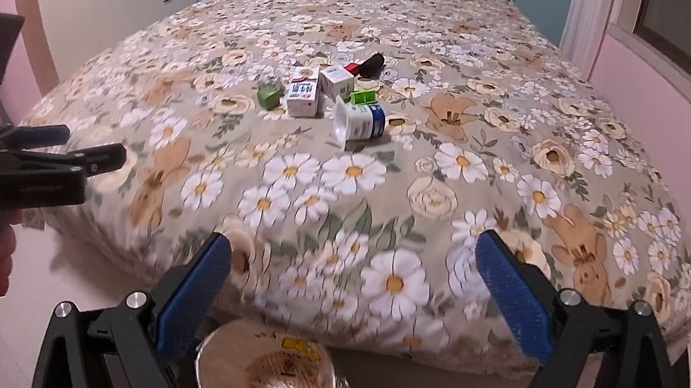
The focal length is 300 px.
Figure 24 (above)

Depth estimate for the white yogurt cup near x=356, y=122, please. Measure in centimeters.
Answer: Its depth is about 42.0cm.
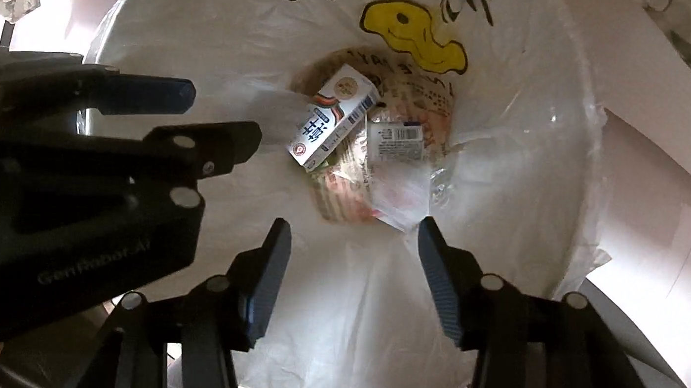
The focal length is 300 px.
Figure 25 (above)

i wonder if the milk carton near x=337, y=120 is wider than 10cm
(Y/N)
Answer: N
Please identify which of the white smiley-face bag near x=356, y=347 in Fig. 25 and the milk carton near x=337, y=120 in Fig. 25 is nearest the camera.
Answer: Looks like the white smiley-face bag.
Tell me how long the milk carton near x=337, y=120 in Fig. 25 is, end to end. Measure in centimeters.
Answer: My estimate is 12.3cm.
